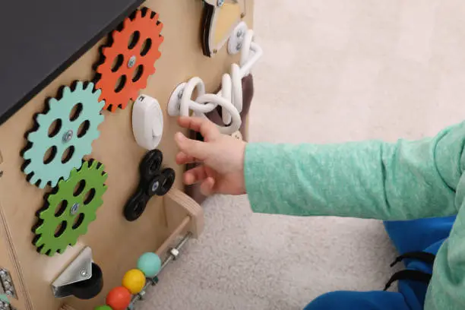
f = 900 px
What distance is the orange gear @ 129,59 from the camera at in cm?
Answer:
85.0
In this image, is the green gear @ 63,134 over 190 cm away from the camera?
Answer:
Nope.
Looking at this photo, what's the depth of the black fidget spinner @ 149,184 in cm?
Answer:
98.3
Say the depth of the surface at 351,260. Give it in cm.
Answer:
116.6
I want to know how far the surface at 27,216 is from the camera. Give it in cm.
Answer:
82.2
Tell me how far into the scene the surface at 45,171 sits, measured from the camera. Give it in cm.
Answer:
80.7
